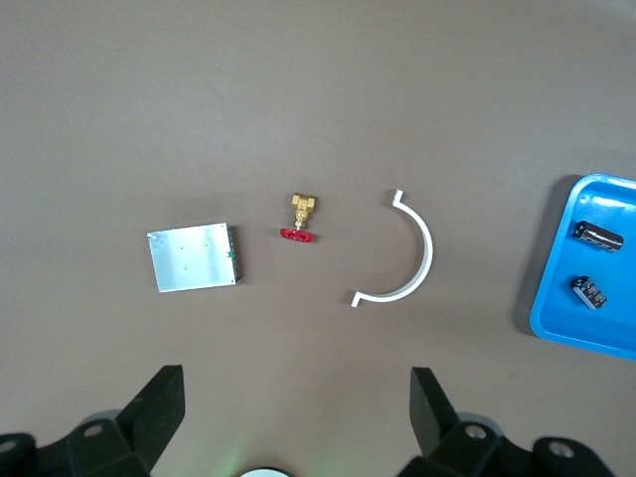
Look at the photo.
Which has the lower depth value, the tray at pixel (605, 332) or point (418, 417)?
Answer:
point (418, 417)
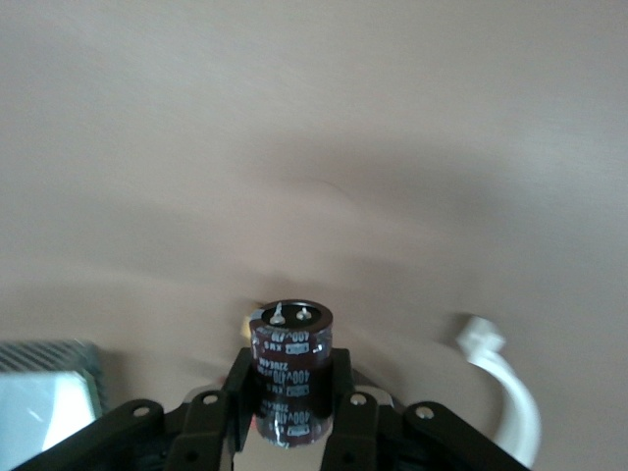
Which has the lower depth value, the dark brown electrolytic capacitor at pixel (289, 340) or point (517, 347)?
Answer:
dark brown electrolytic capacitor at pixel (289, 340)
